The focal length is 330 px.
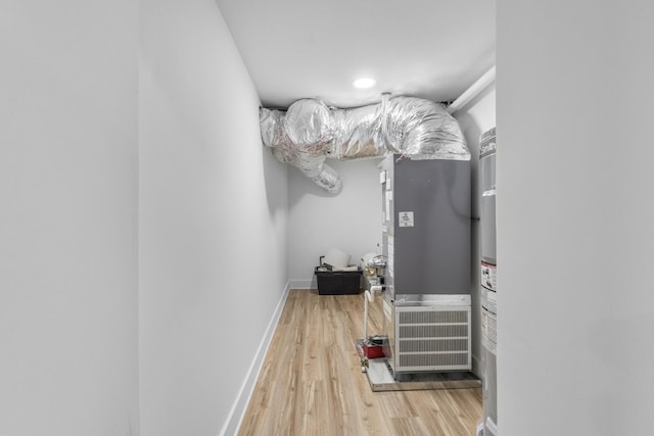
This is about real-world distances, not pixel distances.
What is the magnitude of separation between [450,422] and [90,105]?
245 centimetres

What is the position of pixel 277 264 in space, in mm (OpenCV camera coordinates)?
(-639, 606, 4270)

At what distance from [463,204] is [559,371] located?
6.82 feet

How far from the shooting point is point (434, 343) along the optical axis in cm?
263

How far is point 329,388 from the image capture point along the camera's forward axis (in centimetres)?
249

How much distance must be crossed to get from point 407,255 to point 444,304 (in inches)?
19.2

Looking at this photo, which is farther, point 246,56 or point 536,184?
point 246,56

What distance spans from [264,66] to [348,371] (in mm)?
2528

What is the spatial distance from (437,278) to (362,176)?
10.6 feet

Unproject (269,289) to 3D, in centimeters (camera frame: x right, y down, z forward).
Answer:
(-62, 77, 357)

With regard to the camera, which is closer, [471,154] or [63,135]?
[63,135]

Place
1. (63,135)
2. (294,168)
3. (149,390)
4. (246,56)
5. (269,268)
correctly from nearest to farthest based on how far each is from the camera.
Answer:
(63,135) < (149,390) < (246,56) < (269,268) < (294,168)

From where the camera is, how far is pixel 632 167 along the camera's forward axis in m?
0.57

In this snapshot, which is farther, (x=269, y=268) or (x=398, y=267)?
(x=269, y=268)

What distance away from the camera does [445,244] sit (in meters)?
2.66

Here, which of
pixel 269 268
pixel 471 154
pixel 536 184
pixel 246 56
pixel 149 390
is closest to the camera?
pixel 536 184

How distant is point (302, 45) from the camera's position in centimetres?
218

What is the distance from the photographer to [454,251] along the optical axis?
8.75ft

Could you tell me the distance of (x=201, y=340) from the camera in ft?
4.89

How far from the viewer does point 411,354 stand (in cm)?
261

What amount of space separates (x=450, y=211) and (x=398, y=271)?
2.08 ft

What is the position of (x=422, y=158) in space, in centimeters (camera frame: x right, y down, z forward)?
(76, -47, 263)

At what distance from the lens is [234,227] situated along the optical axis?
2.11m
